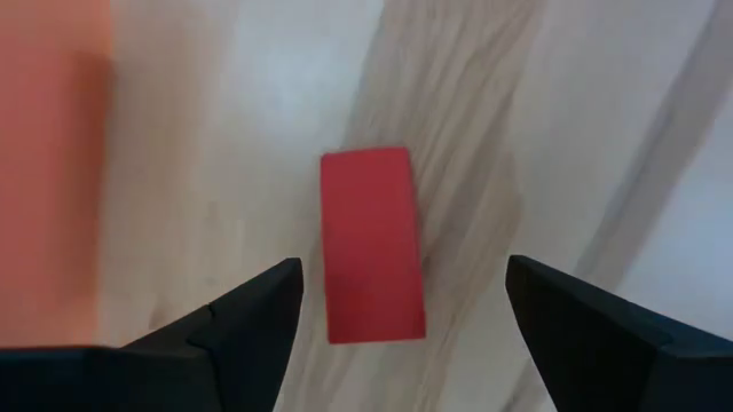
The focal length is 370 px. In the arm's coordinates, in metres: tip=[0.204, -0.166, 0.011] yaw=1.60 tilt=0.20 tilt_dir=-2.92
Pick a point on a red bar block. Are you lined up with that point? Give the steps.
Red bar block: pixel (369, 243)
Going straight down, the gripper lands at: (403, 267)
Gap right in the image ~ -0.011 m
Gap up in the image ~ 0.007 m
Image right, in the arm's axes = (cos(yaw), sin(yaw)) = (cos(1.60), sin(1.60)) = (-0.029, 1.000)
Image up, in the arm's axes = (-sin(yaw), cos(yaw)) = (-1.000, -0.029)
Move = gap right * image right + gap up * image up = -0.011 * (-0.029, 1.000) + 0.007 * (-1.000, -0.029) = (-0.007, -0.011) m
Target = tip + move = (0.204, -0.166) + (-0.007, -0.011) = (0.197, -0.177) m
Distance to move = sqrt((-0.007)**2 + (-0.011)**2) = 0.013 m
Lined up (within 0.02 m)? 0.013 < 0.02, so yes
